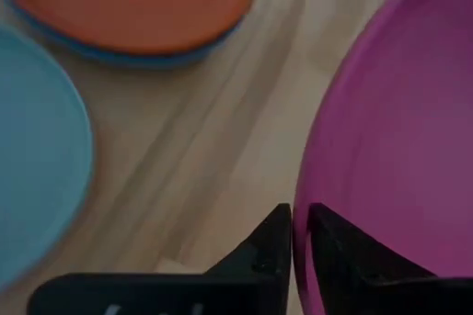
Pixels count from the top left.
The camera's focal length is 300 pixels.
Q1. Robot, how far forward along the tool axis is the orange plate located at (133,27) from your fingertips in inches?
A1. 5.4

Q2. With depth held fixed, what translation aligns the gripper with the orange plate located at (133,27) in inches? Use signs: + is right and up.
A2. (-4.5, 3.1)

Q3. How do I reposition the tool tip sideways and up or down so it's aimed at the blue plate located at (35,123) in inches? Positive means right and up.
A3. (-6.7, 0.7)

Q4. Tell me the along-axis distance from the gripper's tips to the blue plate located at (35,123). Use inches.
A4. 3.8

